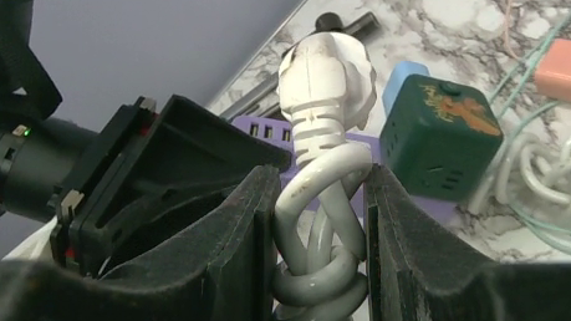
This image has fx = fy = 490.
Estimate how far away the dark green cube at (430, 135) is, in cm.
29.8
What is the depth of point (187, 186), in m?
0.264
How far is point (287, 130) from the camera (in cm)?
33.8
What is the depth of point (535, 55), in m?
0.392
